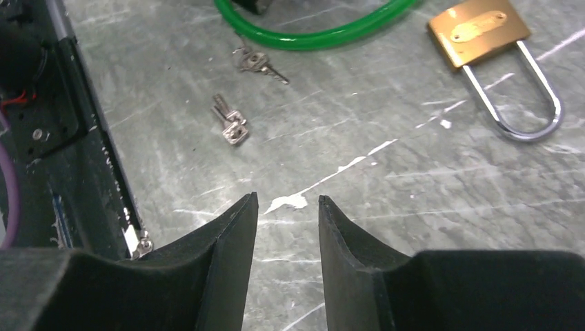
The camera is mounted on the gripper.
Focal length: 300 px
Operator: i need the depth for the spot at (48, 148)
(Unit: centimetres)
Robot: 28.1 centimetres
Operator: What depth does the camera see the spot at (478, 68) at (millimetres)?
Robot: 227 millimetres
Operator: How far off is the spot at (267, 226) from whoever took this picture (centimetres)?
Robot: 23.6 centimetres
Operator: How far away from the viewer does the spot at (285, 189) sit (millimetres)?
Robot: 238 millimetres
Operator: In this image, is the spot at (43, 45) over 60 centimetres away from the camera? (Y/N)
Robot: N
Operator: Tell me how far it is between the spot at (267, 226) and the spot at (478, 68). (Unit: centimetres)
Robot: 20.3 centimetres
